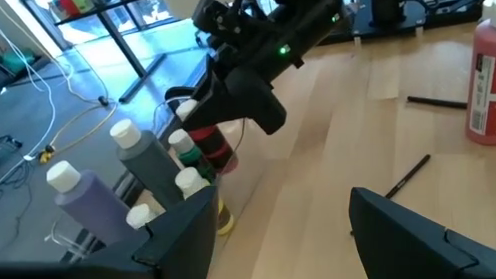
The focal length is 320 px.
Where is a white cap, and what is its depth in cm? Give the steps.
Location: (62, 176)
Edges: (52, 166), (73, 187)
Size in pixels = √((73 − 52)² + (187 − 166)²) = 30 px
Physical size ≈ 3.2 cm
Distance = focal length × physical size ÷ size in pixels = 320 × 3.2 ÷ 30 = 34.1 cm
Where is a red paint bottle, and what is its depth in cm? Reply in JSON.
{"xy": [208, 139], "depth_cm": 41.8}
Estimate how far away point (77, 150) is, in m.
2.467
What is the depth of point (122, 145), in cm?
35.8
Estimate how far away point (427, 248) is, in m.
0.066
